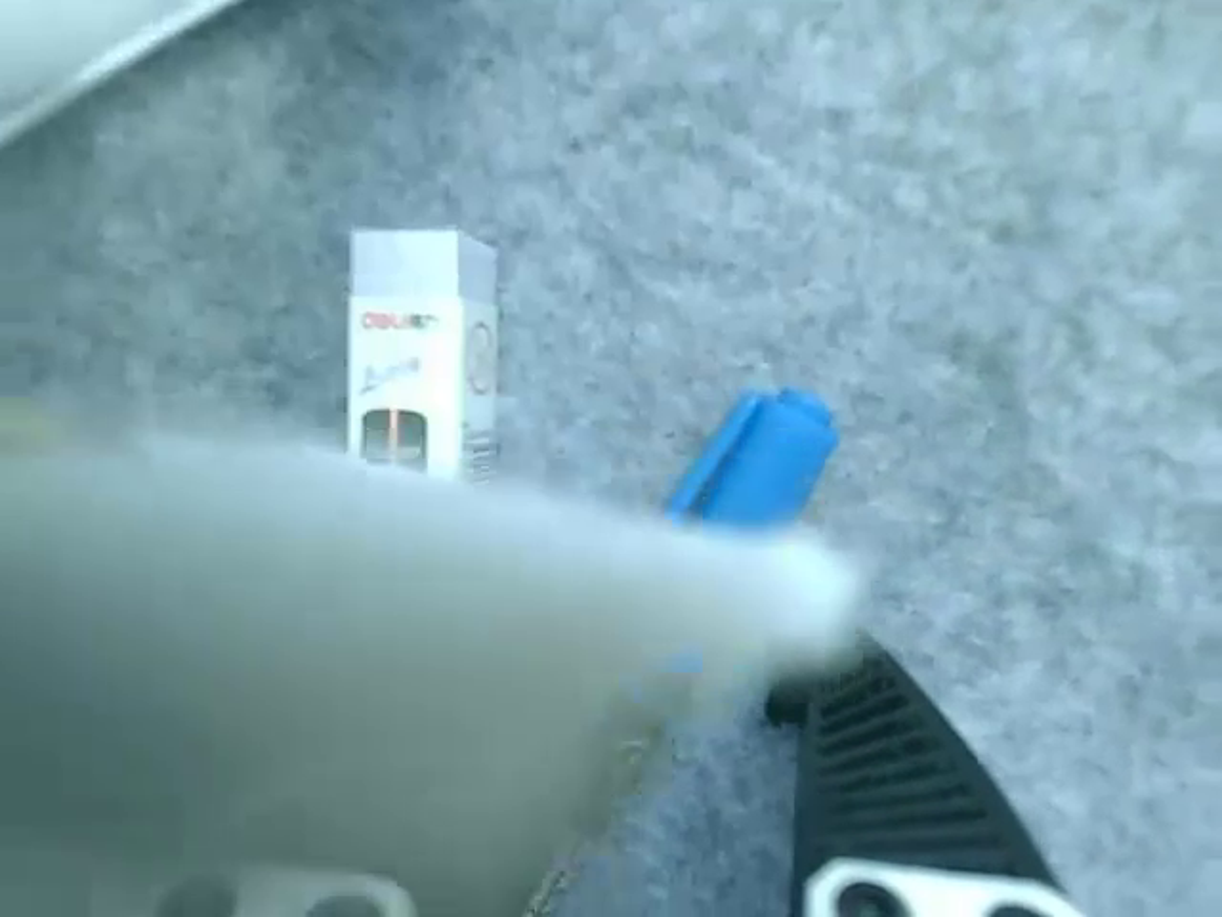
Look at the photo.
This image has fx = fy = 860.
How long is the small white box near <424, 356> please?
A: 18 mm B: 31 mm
B
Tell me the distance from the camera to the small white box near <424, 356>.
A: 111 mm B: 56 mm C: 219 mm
A
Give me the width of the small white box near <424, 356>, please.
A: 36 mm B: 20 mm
B
